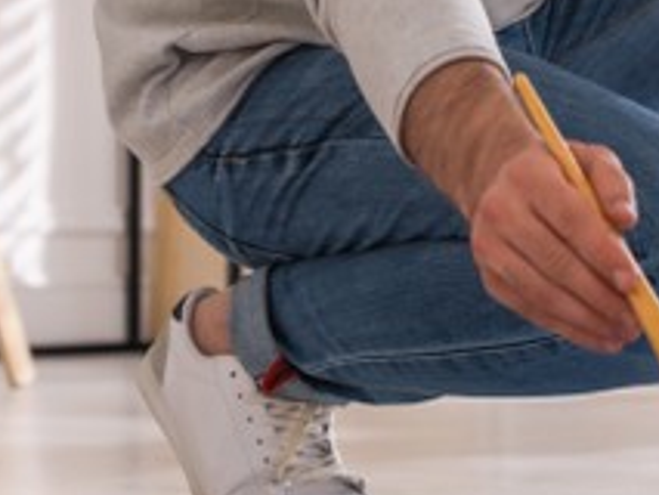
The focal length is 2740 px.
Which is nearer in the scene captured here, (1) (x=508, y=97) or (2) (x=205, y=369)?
(1) (x=508, y=97)

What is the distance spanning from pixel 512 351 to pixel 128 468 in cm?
92

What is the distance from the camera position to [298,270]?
1.73 metres

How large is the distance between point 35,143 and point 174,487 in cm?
265

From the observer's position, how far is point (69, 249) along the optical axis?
4950mm

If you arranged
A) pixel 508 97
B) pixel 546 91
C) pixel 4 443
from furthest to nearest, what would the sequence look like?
1. pixel 4 443
2. pixel 546 91
3. pixel 508 97

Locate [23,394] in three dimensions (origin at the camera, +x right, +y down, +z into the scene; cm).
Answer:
(-41, 20, 365)

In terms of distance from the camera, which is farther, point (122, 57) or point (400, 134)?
point (122, 57)

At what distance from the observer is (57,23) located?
4.87 meters

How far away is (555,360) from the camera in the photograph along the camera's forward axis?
1.63 meters

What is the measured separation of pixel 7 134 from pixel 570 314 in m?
3.78

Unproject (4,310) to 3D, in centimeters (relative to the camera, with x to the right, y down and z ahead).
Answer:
(-46, 9, 391)

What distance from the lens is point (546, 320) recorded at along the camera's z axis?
1119 mm

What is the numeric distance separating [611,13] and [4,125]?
306 centimetres

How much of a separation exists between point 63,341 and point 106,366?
20.9 inches

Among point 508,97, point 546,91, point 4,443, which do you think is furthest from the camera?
point 4,443

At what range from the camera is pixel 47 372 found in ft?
13.8

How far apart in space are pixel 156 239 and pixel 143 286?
0.40 ft

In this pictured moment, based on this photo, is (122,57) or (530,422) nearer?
(122,57)

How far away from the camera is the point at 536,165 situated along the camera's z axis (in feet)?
3.57

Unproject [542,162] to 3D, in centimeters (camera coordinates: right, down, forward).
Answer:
(9, -3, 109)

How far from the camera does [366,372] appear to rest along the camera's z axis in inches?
66.9

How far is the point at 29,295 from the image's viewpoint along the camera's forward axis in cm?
486
